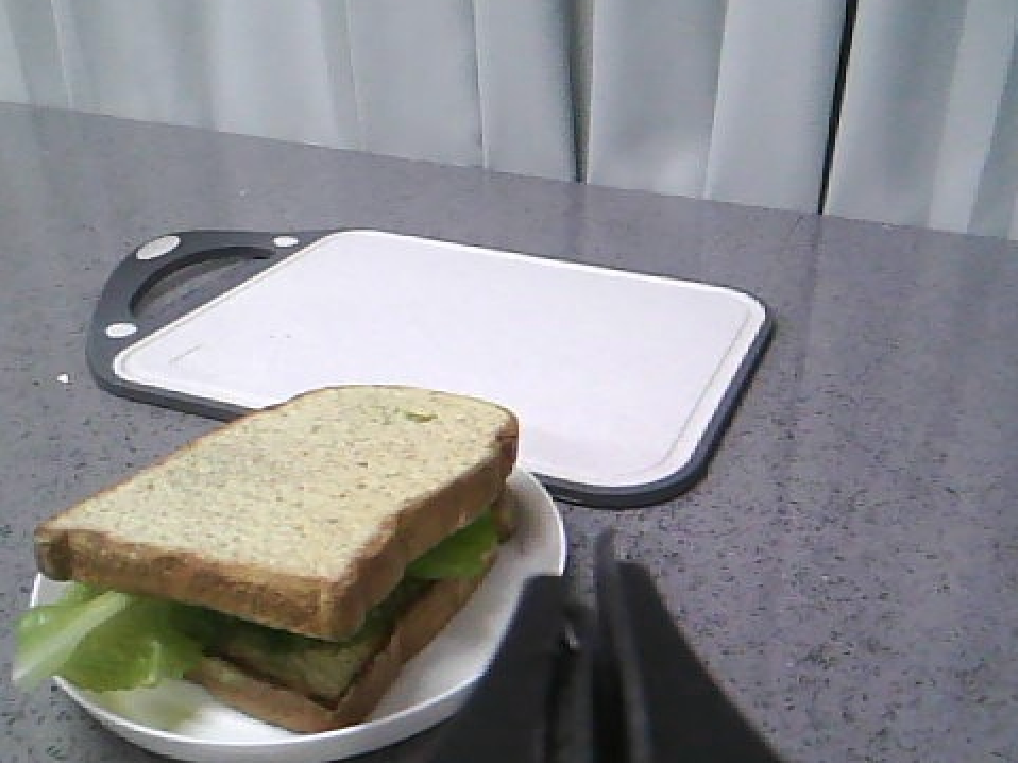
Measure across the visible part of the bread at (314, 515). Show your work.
Physical span ≈ 13.6 cm
Opposite edges: (158, 594), (513, 416)
Apparent span = √((513 − 158)² + (594 − 416)²) = 397 px
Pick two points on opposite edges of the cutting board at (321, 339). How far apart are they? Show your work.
Physical span ≈ 35.6 cm
Opposite edges: (99, 302), (732, 408)
Apparent span = √((732 − 99)² + (408 − 302)²) = 642 px
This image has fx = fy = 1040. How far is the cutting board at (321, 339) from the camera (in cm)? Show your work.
Depth = focal length × physical span ÷ apparent span = 1040 × 35.6 ÷ 642 = 57.7 cm
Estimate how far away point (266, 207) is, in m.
0.777
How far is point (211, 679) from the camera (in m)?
0.332
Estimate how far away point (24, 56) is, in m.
1.004
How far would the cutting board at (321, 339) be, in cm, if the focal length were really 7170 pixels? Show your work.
Depth = focal length × physical span ÷ apparent span = 7170 × 35.6 ÷ 642 = 397.6 cm
